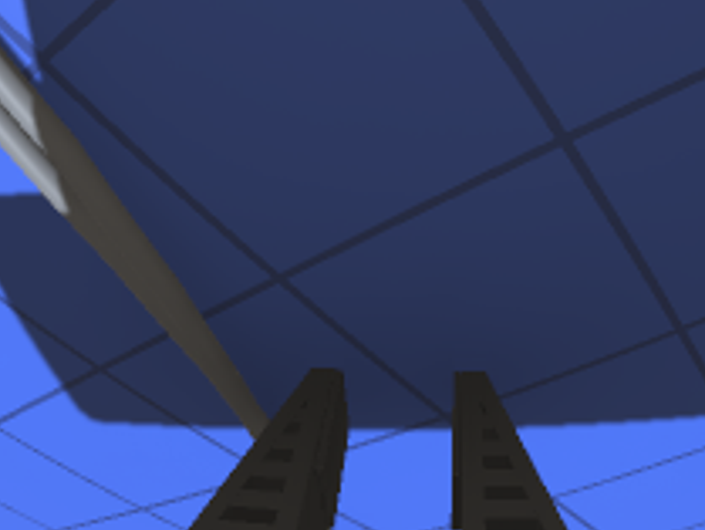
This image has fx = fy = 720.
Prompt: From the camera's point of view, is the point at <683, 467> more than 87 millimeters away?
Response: yep

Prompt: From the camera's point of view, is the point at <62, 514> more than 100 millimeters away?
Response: yep

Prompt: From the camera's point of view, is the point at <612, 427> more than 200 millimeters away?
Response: nope

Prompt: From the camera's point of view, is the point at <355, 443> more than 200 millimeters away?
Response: nope

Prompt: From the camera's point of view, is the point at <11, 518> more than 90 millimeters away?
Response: yep

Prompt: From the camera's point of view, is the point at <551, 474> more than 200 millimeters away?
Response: nope

